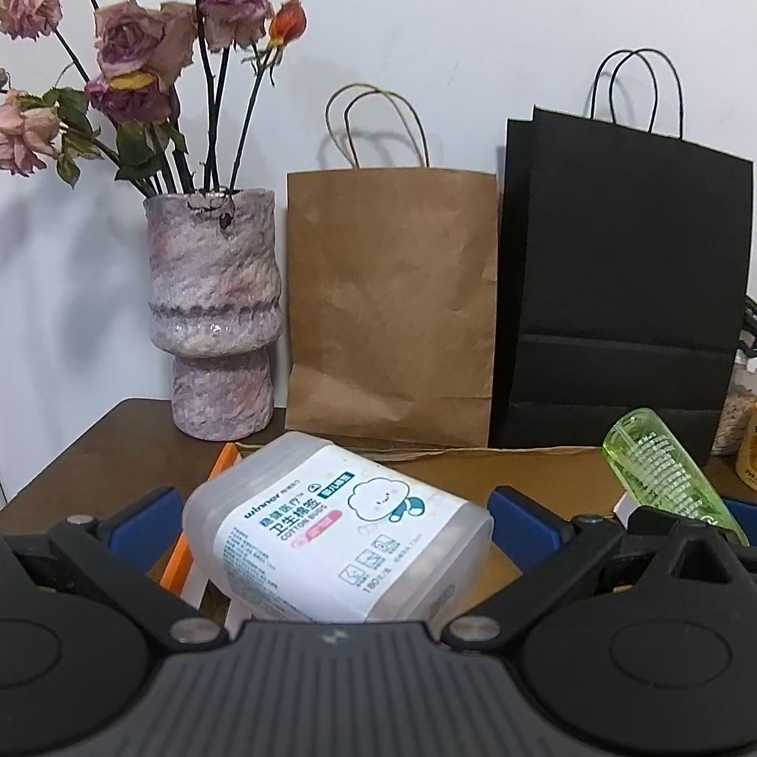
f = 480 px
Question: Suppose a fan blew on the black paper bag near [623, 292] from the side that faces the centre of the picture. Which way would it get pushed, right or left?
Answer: Right

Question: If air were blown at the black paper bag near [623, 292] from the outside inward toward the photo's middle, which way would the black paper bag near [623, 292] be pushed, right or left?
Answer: Left

